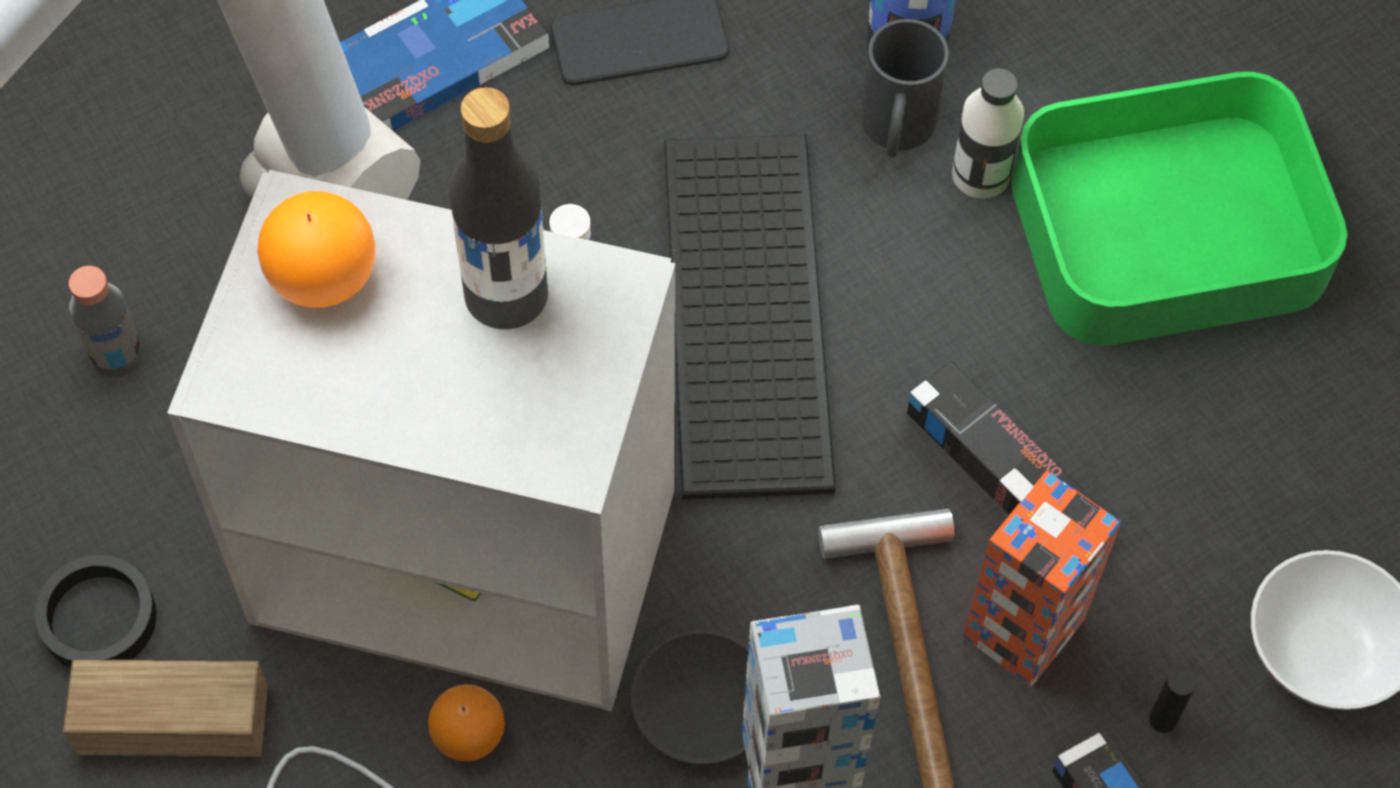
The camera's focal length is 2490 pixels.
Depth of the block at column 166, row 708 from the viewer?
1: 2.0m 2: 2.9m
1
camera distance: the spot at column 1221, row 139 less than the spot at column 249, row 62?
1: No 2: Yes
1
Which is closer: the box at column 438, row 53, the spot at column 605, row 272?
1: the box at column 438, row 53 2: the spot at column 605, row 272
2
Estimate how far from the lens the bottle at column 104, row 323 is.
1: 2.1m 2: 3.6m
1
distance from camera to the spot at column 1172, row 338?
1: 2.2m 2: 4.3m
1
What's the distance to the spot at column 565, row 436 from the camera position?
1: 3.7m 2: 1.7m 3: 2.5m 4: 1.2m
2
